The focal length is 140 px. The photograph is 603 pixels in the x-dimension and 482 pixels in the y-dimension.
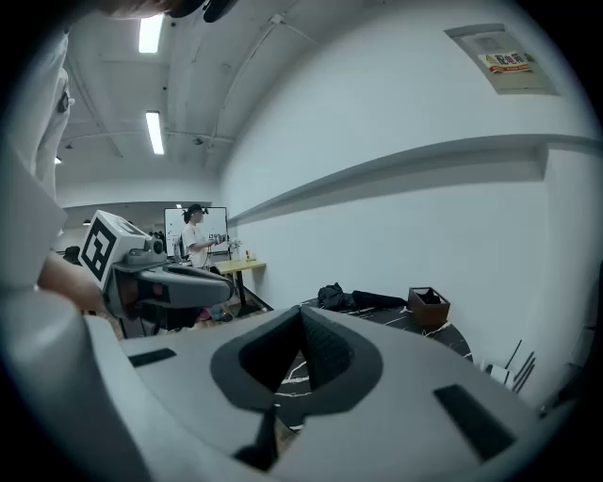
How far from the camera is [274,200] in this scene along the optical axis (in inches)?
59.79

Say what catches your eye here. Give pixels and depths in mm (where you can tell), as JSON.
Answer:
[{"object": "black marble table", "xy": [393, 318], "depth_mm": 531}, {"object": "brown box", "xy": [429, 304]}]

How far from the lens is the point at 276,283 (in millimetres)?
1705

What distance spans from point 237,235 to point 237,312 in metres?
1.54

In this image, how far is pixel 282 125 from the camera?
48.36 inches

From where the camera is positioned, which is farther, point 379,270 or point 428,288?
point 379,270

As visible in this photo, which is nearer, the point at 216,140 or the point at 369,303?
the point at 369,303

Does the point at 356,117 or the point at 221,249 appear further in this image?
the point at 221,249

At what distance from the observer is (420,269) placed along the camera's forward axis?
0.61m

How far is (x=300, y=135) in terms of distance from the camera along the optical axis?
1039 mm

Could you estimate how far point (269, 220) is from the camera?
176.0 cm

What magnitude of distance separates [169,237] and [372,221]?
3212 millimetres

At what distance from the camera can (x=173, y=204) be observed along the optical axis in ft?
9.63

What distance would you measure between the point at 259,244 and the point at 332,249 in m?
1.27

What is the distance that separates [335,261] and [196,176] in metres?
4.34

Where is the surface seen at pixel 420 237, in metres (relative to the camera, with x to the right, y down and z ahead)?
(0.625, -0.006, 0.614)

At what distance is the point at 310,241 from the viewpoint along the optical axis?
1236 millimetres

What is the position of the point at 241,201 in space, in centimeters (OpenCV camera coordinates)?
(-93.8, -58.6, 211.7)
